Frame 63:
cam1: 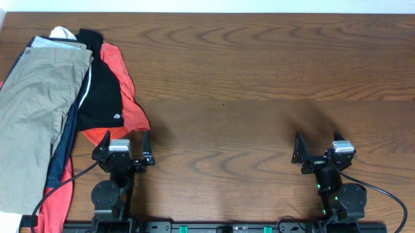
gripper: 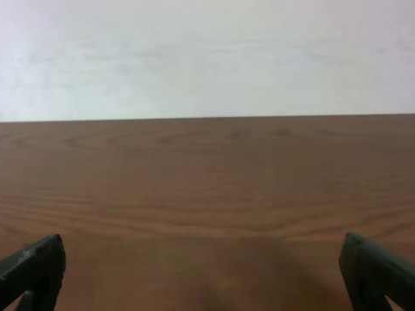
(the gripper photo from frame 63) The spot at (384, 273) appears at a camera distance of 75 millimetres.
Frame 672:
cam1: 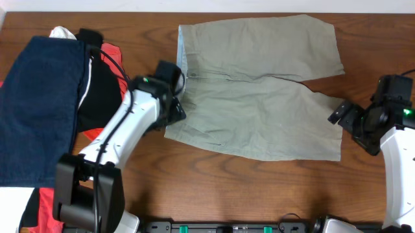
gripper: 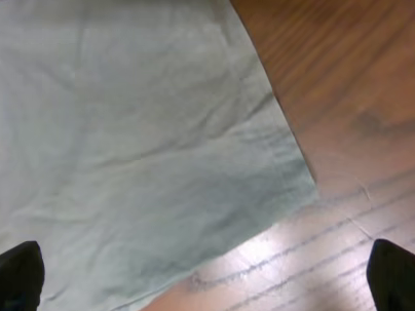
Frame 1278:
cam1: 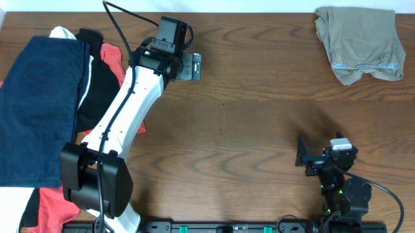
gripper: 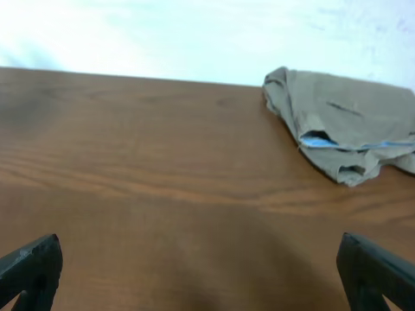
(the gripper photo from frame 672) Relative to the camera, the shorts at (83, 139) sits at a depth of 243 millimetres.
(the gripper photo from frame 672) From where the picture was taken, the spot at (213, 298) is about 262 millimetres away.
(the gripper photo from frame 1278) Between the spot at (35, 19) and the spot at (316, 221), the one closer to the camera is the spot at (316, 221).
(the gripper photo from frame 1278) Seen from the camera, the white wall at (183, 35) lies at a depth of 540 millimetres.
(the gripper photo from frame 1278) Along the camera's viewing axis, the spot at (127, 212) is 303 millimetres out.
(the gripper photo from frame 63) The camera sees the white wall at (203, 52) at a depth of 550 millimetres.
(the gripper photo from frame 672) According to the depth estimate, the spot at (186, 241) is 253 millimetres from the camera.
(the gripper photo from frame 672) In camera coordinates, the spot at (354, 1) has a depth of 199 millimetres.
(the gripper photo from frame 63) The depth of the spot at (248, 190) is 396 millimetres.
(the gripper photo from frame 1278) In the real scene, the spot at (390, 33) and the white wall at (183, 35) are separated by 380 millimetres, point to point.
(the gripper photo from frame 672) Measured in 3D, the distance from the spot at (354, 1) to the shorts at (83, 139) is 202 millimetres.
